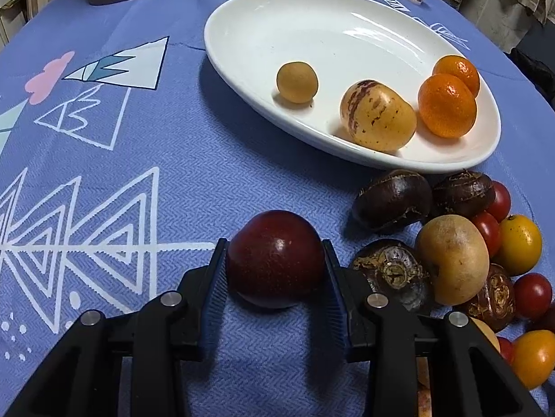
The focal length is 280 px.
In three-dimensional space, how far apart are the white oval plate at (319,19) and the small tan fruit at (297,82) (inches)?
about 6.3 in
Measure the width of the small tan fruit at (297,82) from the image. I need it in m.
about 0.027 m
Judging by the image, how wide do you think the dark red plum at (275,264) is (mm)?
about 37 mm
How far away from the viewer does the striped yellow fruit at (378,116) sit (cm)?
about 13.4 cm
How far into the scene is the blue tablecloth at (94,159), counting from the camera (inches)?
about 5.9 in
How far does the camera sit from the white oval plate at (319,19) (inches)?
about 10.4 in
